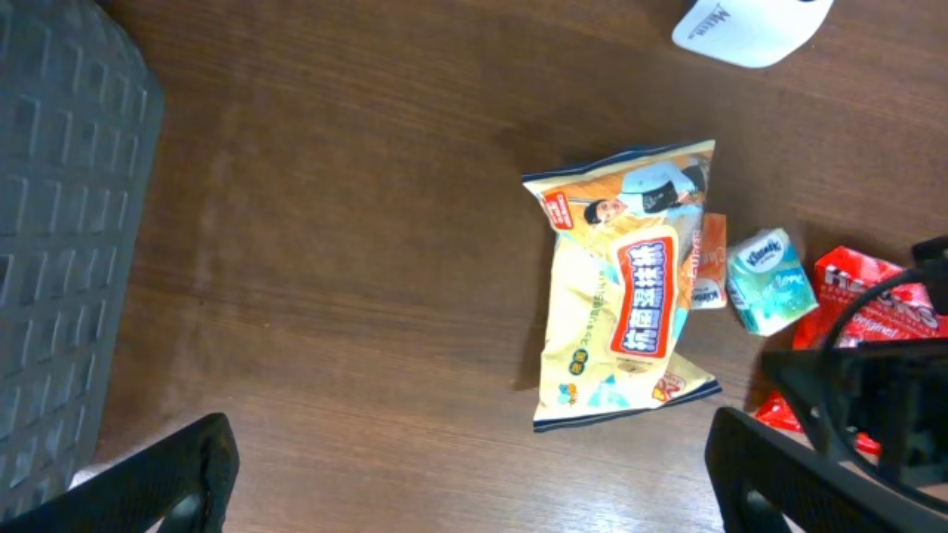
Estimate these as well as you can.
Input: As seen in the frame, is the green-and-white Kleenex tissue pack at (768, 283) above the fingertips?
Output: yep
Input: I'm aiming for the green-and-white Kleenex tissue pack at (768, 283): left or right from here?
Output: right
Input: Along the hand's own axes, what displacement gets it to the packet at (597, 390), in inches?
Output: right by 3.4 in / down by 6.1 in / forward by 7.8 in
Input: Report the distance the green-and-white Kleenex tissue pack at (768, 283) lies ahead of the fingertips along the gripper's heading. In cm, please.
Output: roughly 26.6 cm
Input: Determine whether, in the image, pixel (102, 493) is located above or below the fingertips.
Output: below
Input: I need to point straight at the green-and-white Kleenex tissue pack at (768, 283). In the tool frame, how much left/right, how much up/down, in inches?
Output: right by 9.1 in / down by 4.2 in
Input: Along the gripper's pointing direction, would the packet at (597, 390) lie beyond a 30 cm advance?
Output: nope
